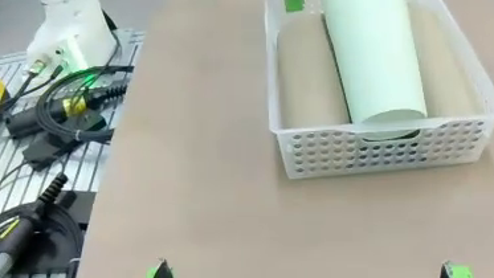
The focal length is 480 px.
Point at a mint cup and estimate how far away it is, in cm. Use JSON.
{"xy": [374, 40], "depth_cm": 42.0}
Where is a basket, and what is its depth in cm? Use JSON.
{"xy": [386, 150], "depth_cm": 43.0}
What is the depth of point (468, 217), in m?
0.410
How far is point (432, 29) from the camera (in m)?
0.513
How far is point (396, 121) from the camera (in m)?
0.399
